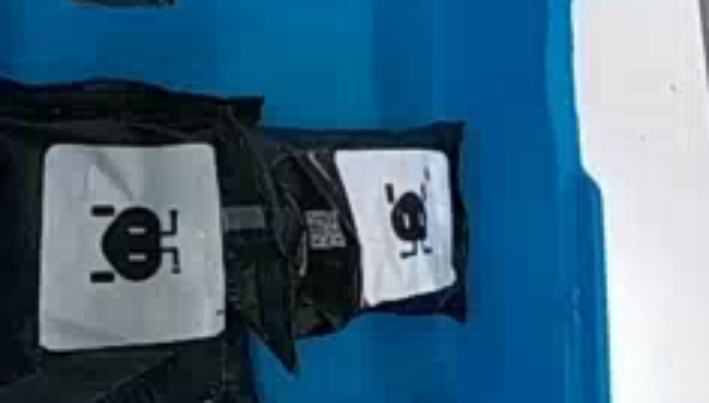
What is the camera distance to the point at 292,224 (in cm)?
22.1

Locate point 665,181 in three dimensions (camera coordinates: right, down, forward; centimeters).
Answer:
(18.4, -1.1, 37.2)

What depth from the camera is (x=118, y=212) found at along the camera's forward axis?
0.214 metres

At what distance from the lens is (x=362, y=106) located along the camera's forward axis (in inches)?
11.68

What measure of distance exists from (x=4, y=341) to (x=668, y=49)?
1.227ft

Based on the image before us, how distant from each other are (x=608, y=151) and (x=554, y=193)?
0.124m

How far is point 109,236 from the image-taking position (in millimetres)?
213

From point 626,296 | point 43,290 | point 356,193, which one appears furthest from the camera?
point 626,296

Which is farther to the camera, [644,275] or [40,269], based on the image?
[644,275]

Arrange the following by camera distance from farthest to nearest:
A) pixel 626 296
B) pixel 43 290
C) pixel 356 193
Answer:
pixel 626 296 → pixel 356 193 → pixel 43 290

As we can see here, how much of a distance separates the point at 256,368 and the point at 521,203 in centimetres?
12.5

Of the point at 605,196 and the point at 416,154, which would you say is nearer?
the point at 416,154

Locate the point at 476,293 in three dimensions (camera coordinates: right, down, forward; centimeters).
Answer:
(5.3, 4.0, 28.3)

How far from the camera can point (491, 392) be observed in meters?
0.272

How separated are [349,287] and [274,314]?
0.027 m

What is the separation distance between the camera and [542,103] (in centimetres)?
25.8

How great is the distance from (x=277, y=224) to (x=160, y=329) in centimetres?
5.1

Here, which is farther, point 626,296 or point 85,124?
point 626,296

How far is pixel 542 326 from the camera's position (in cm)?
25.3

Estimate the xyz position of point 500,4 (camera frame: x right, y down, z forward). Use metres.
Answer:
(0.064, -0.086, 0.279)

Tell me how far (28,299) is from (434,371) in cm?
16.7

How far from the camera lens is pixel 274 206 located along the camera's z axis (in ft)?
0.707

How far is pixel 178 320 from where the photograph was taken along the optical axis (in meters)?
0.220
